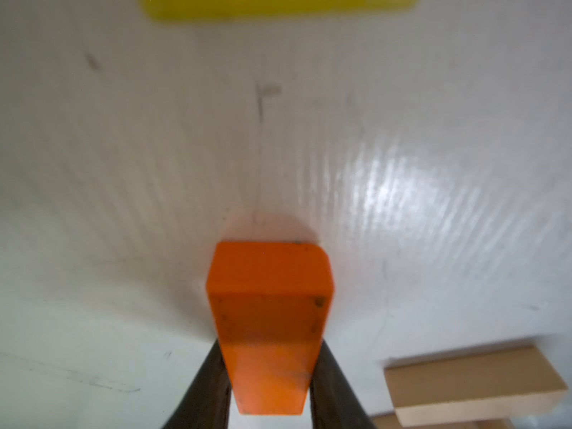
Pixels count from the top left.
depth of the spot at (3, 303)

About 75 mm

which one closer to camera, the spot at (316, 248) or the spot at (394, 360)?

The spot at (316, 248)

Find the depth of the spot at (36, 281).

About 69 mm

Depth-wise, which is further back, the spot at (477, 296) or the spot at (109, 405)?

The spot at (109, 405)

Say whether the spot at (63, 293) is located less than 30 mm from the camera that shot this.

No

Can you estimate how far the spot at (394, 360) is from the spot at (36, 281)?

About 136 mm

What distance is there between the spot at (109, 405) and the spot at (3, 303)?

About 108 mm

